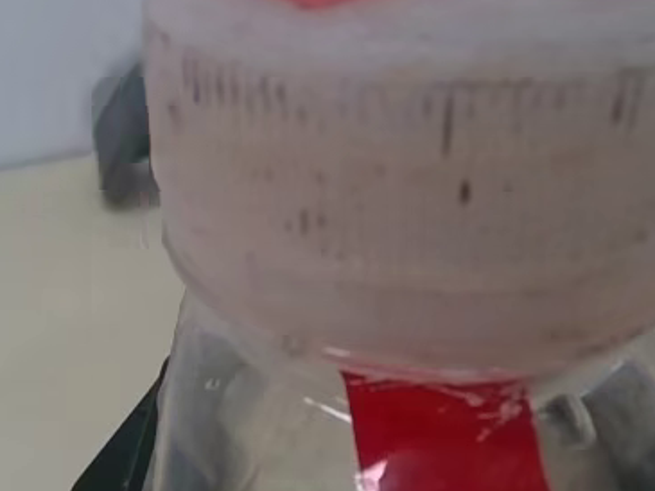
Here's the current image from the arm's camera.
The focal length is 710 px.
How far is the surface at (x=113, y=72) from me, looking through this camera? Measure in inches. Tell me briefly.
Its depth is about 20 inches.
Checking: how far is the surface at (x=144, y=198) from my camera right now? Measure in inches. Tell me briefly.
Roughly 18 inches from the viewpoint.
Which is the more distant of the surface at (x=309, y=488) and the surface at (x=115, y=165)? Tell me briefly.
The surface at (x=115, y=165) is farther.
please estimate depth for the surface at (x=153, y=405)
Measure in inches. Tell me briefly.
Around 3 inches.
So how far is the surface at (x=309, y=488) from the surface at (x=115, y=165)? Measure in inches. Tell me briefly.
roughly 15 inches
